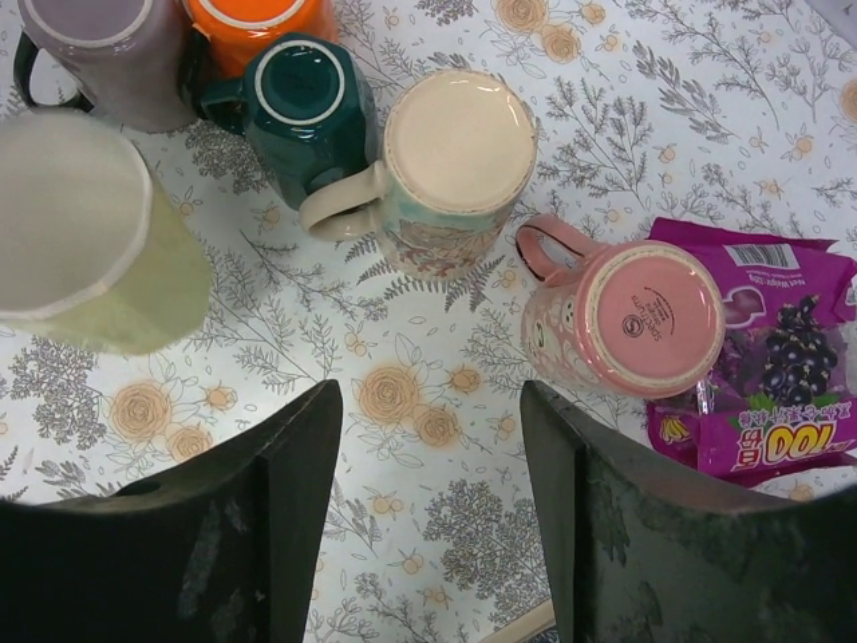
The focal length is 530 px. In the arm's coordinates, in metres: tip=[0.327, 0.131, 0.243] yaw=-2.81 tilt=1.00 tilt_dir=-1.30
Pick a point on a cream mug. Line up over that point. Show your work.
Cream mug: pixel (442, 190)
Where the gripper would land: (402, 394)
Offset right in the picture ~ 0.014 m
Offset up in the picture ~ 0.096 m
Picture right, in the arm's axes = (cos(yaw), sin(yaw)) = (cos(-2.81), sin(-2.81)) = (-0.946, -0.326)
Picture up, in the arm's axes = (-sin(yaw), cos(yaw)) = (0.326, -0.946)
Move = offset right * picture right + offset up * picture up = 0.014 * (-0.946, -0.326) + 0.096 * (0.326, -0.946) = (0.018, -0.095) m
New position = tip + move = (0.327, 0.131) + (0.018, -0.095) = (0.345, 0.036) m
Distance to move = sqrt(0.018**2 + (-0.095)**2) = 0.097 m
Lined up before moving (within 0.02 m)? 0.097 >= 0.02, so no
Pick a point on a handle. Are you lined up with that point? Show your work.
Handle: pixel (28, 52)
Where the gripper would land: (402, 394)
Offset right in the picture ~ -0.221 m
Offset up in the picture ~ 0.199 m
Picture right, in the arm's axes = (cos(yaw), sin(yaw)) = (cos(-2.81), sin(-2.81)) = (-0.946, -0.326)
Picture up, in the arm's axes = (-sin(yaw), cos(yaw)) = (0.326, -0.946)
Move = offset right * picture right + offset up * picture up = -0.221 * (-0.946, -0.326) + 0.199 * (0.326, -0.946) = (0.274, -0.116) m
New position = tip + move = (0.327, 0.131) + (0.274, -0.116) = (0.601, 0.015) m
Distance to move = sqrt(0.274**2 + (-0.116)**2) = 0.298 m
Lined up (within 0.02 m)? 0.298 >= 0.02, so no
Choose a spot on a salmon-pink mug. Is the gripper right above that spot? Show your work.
Salmon-pink mug: pixel (626, 322)
Where the gripper would land: (402, 394)
Offset right in the picture ~ 0.115 m
Offset up in the picture ~ 0.038 m
Picture right, in the arm's axes = (cos(yaw), sin(yaw)) = (cos(-2.81), sin(-2.81)) = (-0.946, -0.326)
Picture up, in the arm's axes = (-sin(yaw), cos(yaw)) = (0.326, -0.946)
Move = offset right * picture right + offset up * picture up = 0.115 * (-0.946, -0.326) + 0.038 * (0.326, -0.946) = (-0.096, -0.073) m
New position = tip + move = (0.327, 0.131) + (-0.096, -0.073) = (0.231, 0.058) m
Distance to move = sqrt((-0.096)**2 + (-0.073)**2) = 0.121 m
Lined up (within 0.02 m)? 0.121 >= 0.02, so no
